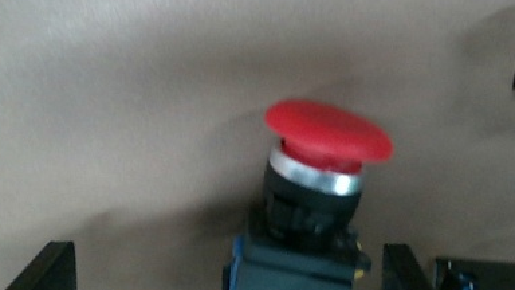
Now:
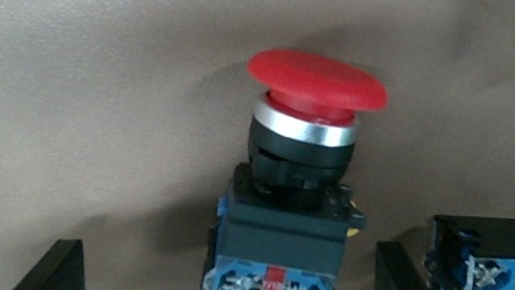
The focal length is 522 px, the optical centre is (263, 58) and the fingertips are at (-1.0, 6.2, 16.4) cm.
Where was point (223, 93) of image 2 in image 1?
[236, 128]
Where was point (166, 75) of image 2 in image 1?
[185, 113]
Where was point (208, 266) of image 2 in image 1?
out of view
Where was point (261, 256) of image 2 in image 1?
out of view
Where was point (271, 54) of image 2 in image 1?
[286, 105]
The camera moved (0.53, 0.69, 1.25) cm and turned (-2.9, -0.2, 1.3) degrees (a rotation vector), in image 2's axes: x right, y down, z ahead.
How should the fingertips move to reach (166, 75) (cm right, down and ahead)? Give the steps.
In image 1: (185, 113)
Lens distortion: small
Corrected for the turn = (185, 113) rotated by (2.9, 0.2, -1.3) degrees = (188, 88)
Shift in x = 188 - 166 = 22 px
Pixels from centre = 188 - 263 = -75 px
Depth = (focal length · move right - pixels from centre · move ahead) / shift = (522 · 0.53 - (-75) · 1.25) / 22 = (276.66 - (-93.75)) / 22 = 370.41 / 22 = 16.8 cm
Right of the camera = (x - centre x) · depth / focal length = (166 - 263) · 16.8 / 522 = -3.1 cm
Down from the camera = (y - centre y) · depth / focal length = (75 - 58) · 16.8 / 522 = 0.5 cm
From the fingertips = (right, down, depth) - fingertips = (-3.1, 0.5, 16.8) - (-1.0, 6.2, 16.4) = (-2.1, -5.7, 0.4) cm
If I closed now, would that point be between the fingertips? no
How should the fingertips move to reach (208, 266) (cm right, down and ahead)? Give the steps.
In image 1: out of view, so can't triangulate
Depth ≈ 14.5 cm
Right of the camera = (x - centre x) · depth / focal length = (208 - 263) · 14.5 / 522 = -1.5 cm
Down from the camera = (y - centre y) · depth / focal length = (266 - 58) · 14.5 / 522 = 5.8 cm
From the fingertips = (right, down, depth) - fingertips = (-1.5, 5.8, 14.5) - (-1.0, 6.2, 16.4) = (-0.5, -0.4, -1.9) cm
If I closed now, would that point be between the fingertips? yes
